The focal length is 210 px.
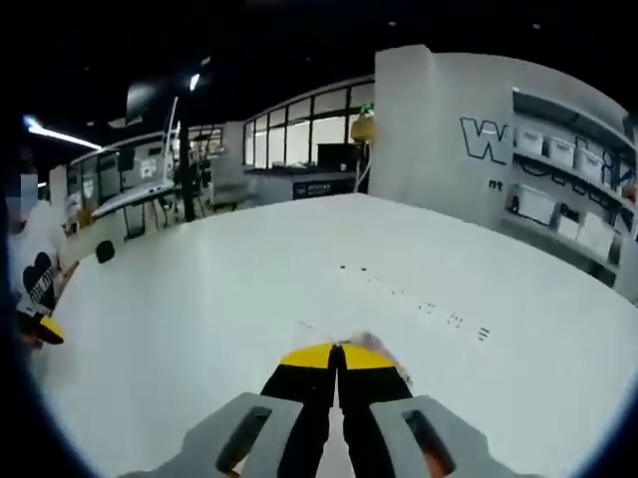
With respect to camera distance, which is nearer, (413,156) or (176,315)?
(176,315)

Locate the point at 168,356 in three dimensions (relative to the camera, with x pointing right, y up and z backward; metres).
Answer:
(-0.173, -0.116, -0.149)

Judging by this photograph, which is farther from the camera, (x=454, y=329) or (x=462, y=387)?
(x=454, y=329)

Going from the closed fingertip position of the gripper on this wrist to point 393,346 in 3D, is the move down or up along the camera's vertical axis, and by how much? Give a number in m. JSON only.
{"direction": "down", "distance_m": 0.048}

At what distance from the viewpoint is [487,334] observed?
193 mm

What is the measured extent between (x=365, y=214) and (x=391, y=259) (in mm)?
302

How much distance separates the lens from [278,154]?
4.75 metres

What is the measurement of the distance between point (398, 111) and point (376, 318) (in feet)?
8.65

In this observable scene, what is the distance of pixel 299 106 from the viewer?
155.35 inches

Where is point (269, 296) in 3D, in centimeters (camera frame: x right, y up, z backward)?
(-8.2, -6.6, -26.5)

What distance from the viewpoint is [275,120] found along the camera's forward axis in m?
4.50

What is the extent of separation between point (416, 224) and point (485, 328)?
42.6 centimetres

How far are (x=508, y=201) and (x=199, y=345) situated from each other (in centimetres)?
237.3

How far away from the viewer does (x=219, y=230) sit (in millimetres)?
483

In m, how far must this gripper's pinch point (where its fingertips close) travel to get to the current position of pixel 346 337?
0.09

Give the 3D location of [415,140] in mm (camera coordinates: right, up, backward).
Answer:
(982, 1248, -2103)

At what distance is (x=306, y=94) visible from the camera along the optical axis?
3.60 metres

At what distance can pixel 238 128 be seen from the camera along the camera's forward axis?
4.86m

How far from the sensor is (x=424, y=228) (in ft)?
1.84

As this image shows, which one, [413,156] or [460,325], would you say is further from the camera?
[413,156]

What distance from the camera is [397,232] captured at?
512mm

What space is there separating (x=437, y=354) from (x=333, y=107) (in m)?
4.32

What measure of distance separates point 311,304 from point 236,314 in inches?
3.74

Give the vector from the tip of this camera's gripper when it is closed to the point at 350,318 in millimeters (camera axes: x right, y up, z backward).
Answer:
(11, -28, -108)

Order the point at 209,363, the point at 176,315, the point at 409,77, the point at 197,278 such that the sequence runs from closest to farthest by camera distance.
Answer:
1. the point at 209,363
2. the point at 176,315
3. the point at 197,278
4. the point at 409,77

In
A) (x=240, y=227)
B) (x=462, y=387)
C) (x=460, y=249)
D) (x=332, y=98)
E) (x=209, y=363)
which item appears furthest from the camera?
(x=332, y=98)

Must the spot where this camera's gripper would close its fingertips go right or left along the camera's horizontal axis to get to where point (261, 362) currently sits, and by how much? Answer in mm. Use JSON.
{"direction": "left", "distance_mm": 78}
